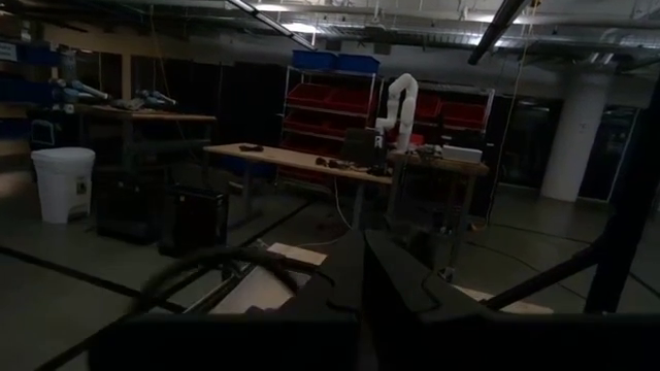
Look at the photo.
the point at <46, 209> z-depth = 9.1 feet
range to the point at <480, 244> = 11.6 feet
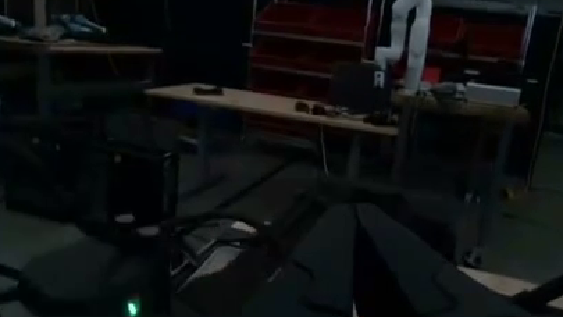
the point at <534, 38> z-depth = 11.2 feet
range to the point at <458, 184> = 9.8 feet
